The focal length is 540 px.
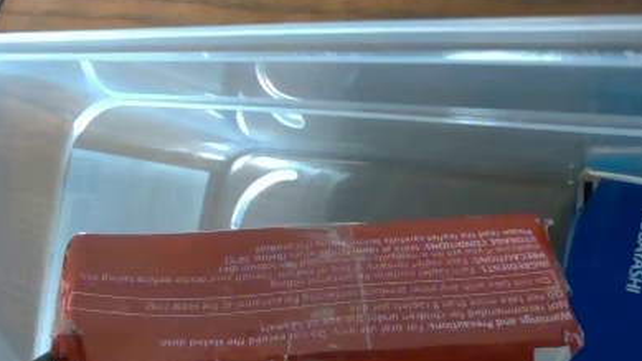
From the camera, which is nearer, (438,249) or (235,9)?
(438,249)

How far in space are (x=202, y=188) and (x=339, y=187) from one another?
0.172 feet

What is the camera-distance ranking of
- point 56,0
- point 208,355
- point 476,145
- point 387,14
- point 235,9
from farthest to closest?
1. point 56,0
2. point 235,9
3. point 387,14
4. point 476,145
5. point 208,355

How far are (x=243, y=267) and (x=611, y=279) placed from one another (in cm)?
8.3

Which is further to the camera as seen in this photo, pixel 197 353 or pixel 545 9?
pixel 545 9

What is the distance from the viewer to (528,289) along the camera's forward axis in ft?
0.267

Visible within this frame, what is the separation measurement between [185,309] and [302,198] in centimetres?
9.7

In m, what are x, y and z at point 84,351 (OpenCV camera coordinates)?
(-0.035, 0.026, 0.078)

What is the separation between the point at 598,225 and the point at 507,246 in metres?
0.048

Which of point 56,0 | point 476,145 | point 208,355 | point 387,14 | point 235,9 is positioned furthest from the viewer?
point 56,0

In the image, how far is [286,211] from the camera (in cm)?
18.0

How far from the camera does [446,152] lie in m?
0.156

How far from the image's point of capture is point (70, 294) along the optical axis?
0.280 ft

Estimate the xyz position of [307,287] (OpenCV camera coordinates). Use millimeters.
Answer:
(-2, 17, 85)

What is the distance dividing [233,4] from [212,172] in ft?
0.212

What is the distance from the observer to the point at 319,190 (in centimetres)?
17.6

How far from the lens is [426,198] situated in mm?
161

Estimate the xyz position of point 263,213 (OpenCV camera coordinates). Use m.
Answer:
(-0.020, 0.011, 0.184)

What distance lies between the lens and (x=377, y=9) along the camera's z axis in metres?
0.176

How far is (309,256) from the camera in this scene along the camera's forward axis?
0.089 metres

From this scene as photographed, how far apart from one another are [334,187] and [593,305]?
0.082 m

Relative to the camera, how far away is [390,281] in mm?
85

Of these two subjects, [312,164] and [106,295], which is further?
[312,164]
